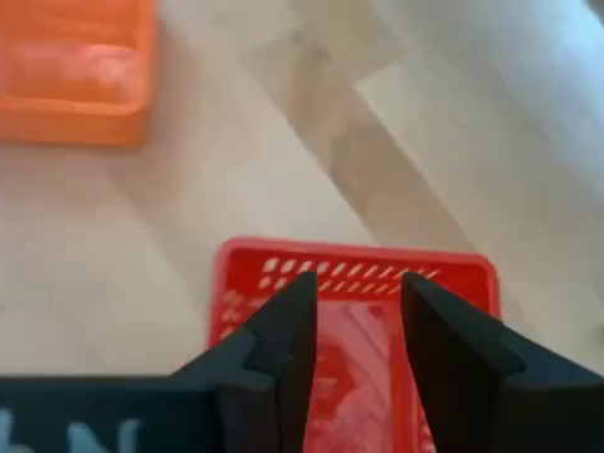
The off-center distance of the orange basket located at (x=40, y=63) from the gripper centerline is 16.0 centimetres to the left.
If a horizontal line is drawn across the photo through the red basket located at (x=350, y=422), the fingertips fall above it.
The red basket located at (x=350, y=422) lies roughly 11.1 centimetres from the fingertips.
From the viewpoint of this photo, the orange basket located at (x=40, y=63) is 21.0 centimetres away.
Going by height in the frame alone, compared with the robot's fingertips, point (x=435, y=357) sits lower.
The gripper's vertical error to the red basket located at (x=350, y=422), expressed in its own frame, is 9.8 centimetres down.
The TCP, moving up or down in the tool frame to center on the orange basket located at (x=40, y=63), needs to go 6.2 centimetres up.
